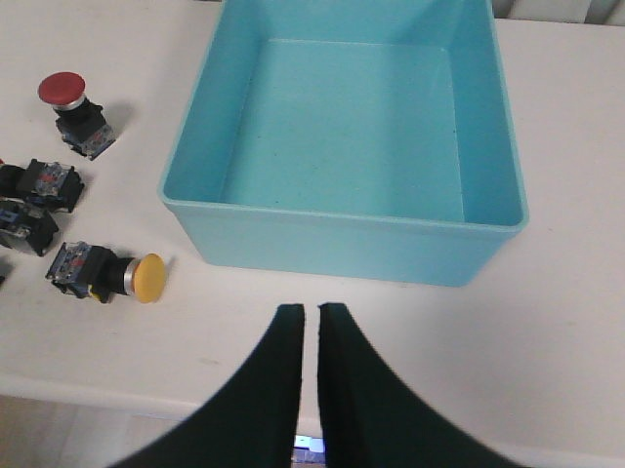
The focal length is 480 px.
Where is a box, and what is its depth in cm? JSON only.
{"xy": [346, 148], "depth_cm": 46.7}
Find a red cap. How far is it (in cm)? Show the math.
Pixel: (62, 88)
Edge pixels: (38, 88), (84, 88)
Span in the image = 84 - 38 = 46 px
Real span ≈ 3.8 cm
Distance from the camera = focal length * real span / span in the image = 480 * 3.8 / 46 = 39.7 cm
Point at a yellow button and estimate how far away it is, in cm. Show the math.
Pixel: (148, 278)
Edge pixels: (148, 254), (148, 301)
Span in the image = 301 - 254 = 47 px
Real span ≈ 3.6 cm
Distance from the camera = focal length * real span / span in the image = 480 * 3.6 / 47 = 36.8 cm
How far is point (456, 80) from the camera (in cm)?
49.7
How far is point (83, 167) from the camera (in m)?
0.46
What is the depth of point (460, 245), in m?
0.32
